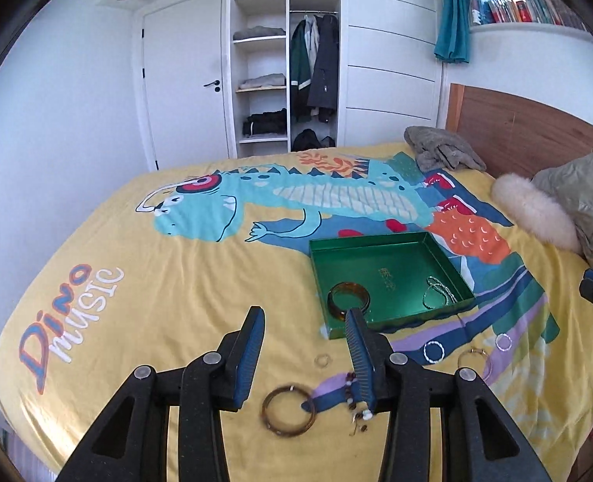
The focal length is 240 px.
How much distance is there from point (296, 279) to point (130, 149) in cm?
232.5

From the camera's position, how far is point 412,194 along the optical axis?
2.483 feet

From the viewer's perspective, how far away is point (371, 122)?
4.639 ft

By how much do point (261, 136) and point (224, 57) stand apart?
905mm

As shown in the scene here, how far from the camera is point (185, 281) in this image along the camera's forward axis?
0.455m

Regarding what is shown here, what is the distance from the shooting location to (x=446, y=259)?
45.6 cm

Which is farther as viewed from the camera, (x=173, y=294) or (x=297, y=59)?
(x=297, y=59)

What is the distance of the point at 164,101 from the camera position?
5.742ft

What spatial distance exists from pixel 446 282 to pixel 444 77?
1577 mm

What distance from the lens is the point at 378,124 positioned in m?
1.419

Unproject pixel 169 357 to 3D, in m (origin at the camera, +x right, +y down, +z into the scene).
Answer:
(-0.212, 0.188, 0.320)

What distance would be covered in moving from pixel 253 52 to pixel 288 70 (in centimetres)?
59.1

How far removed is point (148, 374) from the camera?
6.4 cm

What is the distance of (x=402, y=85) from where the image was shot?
1236 mm

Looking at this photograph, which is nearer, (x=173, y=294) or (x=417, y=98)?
(x=173, y=294)

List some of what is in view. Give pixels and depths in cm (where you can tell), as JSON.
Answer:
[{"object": "yellow bed cover", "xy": [175, 296], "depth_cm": 42.7}, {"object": "silver chain", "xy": [435, 292]}, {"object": "brown bangle", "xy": [288, 413]}, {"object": "green tray", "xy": [444, 260], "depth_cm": 46.5}, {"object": "amber bangle", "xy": [348, 298]}]

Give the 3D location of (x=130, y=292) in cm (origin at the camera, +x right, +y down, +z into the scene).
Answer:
(-37.0, 10.9, 42.8)

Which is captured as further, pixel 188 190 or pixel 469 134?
pixel 469 134
